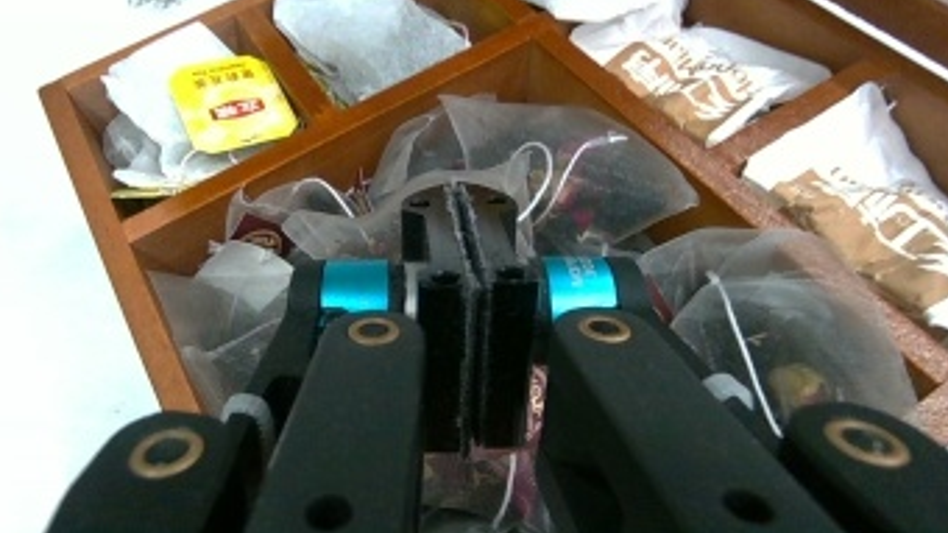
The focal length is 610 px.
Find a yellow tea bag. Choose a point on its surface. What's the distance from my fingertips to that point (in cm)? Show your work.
Where the fingertips would meet: pixel (451, 305), depth ≈ 11.2 cm
Yellow tea bag: pixel (224, 90), depth ≈ 16.6 cm
Ahead = object depth − fingertip depth = 16.6 − 11.2 = 5.4 cm
Right of the fingertips ≈ -5.8 cm
Down from the fingertips ≈ -5.6 cm
Straight-line distance = √(ahead² + right² + down²) = √(5.4² + (-5.8)² + (-5.6)²) = 9.7 cm
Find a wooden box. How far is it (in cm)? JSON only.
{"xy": [520, 62], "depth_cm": 16.7}
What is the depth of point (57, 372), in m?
0.185
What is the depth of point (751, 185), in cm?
13.8
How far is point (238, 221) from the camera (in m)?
0.146
